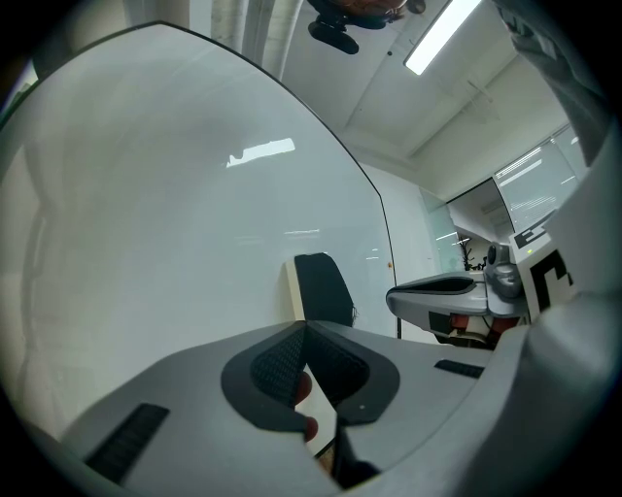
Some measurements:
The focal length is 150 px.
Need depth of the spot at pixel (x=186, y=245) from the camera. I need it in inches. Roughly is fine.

4 inches, roughly.

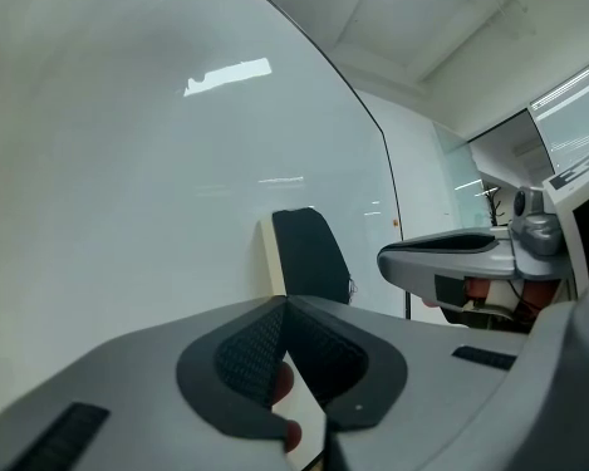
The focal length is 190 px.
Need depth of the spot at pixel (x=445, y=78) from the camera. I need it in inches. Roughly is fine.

70 inches, roughly.

